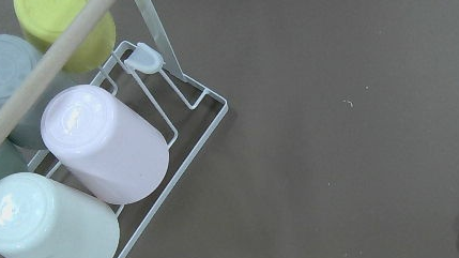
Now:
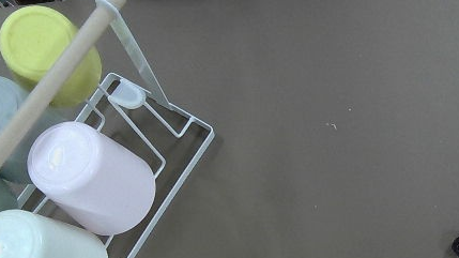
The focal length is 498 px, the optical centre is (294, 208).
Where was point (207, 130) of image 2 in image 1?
[220, 103]
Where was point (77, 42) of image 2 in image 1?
[94, 2]
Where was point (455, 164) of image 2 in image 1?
out of view
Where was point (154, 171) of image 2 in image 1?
[167, 142]
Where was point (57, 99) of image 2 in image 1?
[70, 63]
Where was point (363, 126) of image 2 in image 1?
[380, 105]
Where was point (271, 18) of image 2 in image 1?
out of view
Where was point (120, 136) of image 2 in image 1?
[133, 104]
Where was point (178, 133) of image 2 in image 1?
[191, 105]
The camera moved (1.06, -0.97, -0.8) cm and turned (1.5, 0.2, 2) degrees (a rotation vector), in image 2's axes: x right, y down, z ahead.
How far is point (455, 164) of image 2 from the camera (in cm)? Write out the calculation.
Match in image 1: out of view, so can't triangulate
Depth ≈ 52.8 cm
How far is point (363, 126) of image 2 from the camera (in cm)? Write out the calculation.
Match in image 1: (380, 105)
Lens distortion: small
With the camera's turn undone = (380, 105) rotated by (-1.5, -0.2, -2) degrees = (374, 116)
Shift in x = 374 − 363 = 11 px
Pixels from centre = 374 − 294 = 80 px
Depth = (focal length × move right − pixels from centre × move ahead) ÷ shift = (498 × 1.06 − 80 × (-0.8)) ÷ 11 = (527.88 − (-64)) ÷ 11 = 591.88 ÷ 11 = 53.8 cm
